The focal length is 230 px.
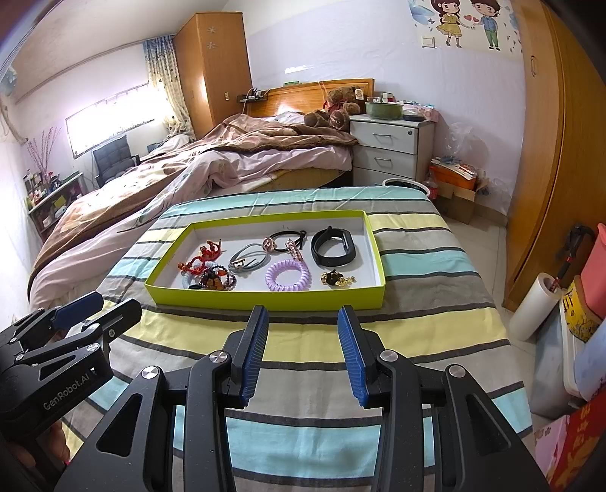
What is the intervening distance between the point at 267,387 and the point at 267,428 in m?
0.038

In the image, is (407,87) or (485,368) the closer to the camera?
(485,368)

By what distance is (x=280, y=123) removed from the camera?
60.05 inches

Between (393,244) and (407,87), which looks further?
(407,87)

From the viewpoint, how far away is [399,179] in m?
1.108

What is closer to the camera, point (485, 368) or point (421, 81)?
point (485, 368)

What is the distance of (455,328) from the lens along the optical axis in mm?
188

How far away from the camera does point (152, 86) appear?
1.809m

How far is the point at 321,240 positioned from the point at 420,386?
0.258m

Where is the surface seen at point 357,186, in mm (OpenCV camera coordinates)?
(342, -413, 1347)

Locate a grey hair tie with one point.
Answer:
(248, 259)

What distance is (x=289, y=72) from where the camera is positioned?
1717 mm

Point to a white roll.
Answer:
[532,307]

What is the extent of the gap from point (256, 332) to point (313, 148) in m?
1.134

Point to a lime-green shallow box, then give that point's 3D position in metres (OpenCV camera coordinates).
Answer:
(265, 299), at (-0.035, 0.045, 0.224)

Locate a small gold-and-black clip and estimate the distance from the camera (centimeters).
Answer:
[337,279], 24.8 centimeters

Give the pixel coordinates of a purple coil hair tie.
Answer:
[288,275]

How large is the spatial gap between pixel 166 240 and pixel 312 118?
4.057 ft

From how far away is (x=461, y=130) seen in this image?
1.044 meters

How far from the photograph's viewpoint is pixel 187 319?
0.239m

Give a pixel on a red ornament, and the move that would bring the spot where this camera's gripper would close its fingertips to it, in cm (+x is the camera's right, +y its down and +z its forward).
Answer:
(203, 256), offset (-14.3, -3.4, 18.9)

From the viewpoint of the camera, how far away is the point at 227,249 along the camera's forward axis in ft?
1.104

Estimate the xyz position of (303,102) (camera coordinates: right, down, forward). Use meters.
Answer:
(0.025, -1.301, 1.696)
